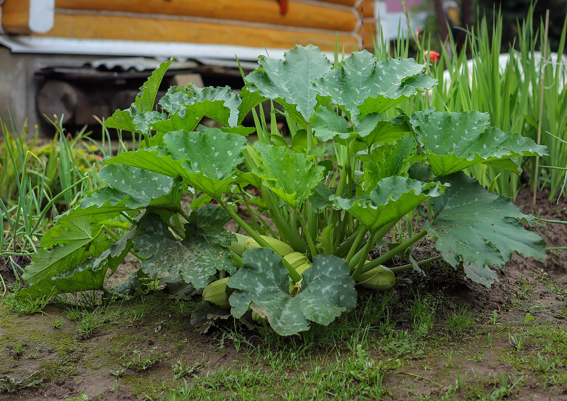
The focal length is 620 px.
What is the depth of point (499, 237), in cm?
138.4
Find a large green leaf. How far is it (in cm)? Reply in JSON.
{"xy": [192, 158], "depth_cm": 146.2}
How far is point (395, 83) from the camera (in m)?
1.550
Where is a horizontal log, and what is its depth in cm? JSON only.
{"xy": [188, 33], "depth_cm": 408.3}
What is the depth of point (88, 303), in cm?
174.1
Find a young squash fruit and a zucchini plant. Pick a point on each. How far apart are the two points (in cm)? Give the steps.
Young squash fruit: at (272, 243), depth ≈ 161.8 cm
Zucchini plant: at (289, 192), depth ≈ 147.8 cm
Gap in the image plane ≈ 13.9 cm
Depth gap = 161.8 - 147.8 = 14.0 cm
Distance = √(gap in the image plane² + depth gap²) = √(13.9² + 14.0²) = 19.7 cm
